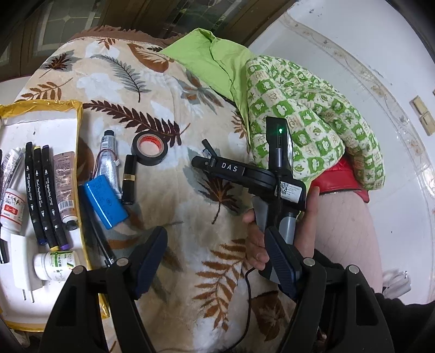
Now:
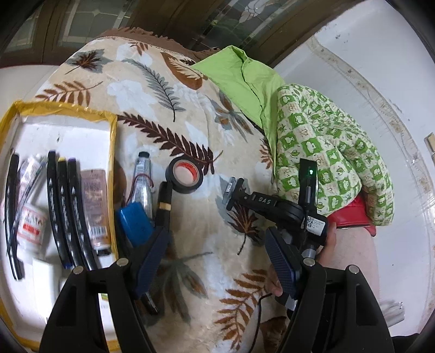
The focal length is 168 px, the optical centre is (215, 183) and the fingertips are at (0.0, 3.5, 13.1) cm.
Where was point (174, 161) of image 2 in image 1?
[138, 136]
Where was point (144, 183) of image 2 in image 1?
[109, 157]
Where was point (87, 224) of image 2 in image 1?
[57, 200]
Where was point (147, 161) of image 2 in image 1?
[112, 139]
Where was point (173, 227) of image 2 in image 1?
[138, 197]
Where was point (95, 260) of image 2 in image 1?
[65, 233]
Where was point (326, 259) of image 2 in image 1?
[312, 226]
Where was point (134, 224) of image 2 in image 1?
[99, 196]
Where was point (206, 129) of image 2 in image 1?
[172, 105]
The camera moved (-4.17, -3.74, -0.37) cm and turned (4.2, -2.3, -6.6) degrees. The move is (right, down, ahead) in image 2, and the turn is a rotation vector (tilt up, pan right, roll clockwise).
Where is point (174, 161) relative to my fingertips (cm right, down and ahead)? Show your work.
In image 1: (138, 136)
Lens distortion: too large to triangulate
Depth: about 26.0 cm
Right of the camera: about -6.6 cm
Down from the camera: about -3.5 cm
Offset = (right, down, depth) - fingertips = (-6.6, -3.5, 26.0) - (0.0, 3.5, 13.1) = (-6.6, -7.0, 12.9) cm
Would closing now pinch that exact spot? no
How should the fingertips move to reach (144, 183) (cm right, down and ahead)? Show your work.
In image 1: (109, 157)
Lens distortion: too large to triangulate
Depth: about 21.3 cm
Right of the camera: about -9.7 cm
Down from the camera: about -0.1 cm
Offset = (right, down, depth) - fingertips = (-9.7, -0.1, 21.3) - (0.0, 3.5, 13.1) = (-9.7, -3.6, 8.2) cm
Would closing now pinch that exact spot? no
